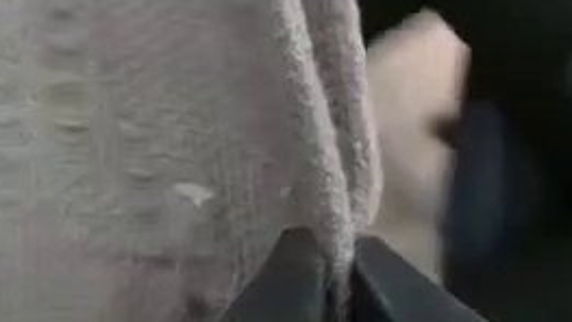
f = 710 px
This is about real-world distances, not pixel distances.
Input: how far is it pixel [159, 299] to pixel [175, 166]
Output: 1.0 in
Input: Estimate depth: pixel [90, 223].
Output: 5.0 in
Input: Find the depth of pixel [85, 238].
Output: 5.0 in
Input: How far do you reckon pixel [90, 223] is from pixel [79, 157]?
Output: 0.5 in
